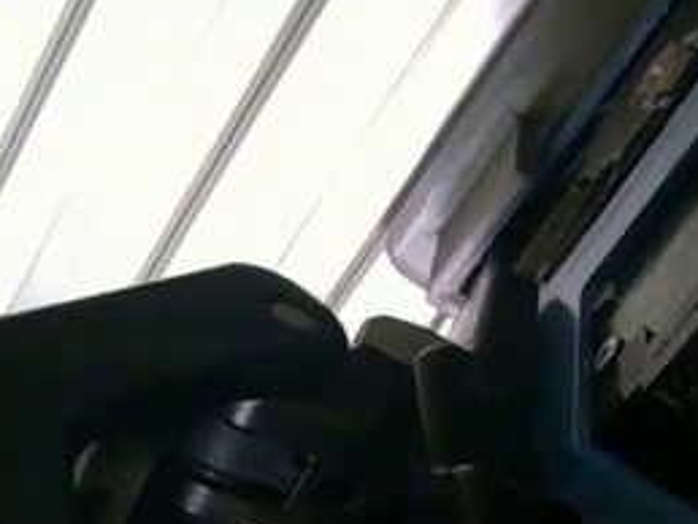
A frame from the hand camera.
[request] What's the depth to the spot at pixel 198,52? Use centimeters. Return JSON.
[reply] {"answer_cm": 24.7}
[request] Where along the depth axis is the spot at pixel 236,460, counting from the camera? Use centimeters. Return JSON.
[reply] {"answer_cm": 11.0}
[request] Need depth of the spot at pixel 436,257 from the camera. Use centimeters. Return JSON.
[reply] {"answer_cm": 23.9}
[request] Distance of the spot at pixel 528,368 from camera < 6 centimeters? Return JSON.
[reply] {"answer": false}
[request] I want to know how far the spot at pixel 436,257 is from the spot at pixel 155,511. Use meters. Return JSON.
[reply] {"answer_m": 0.137}
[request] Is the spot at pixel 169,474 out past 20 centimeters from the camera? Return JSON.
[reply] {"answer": false}
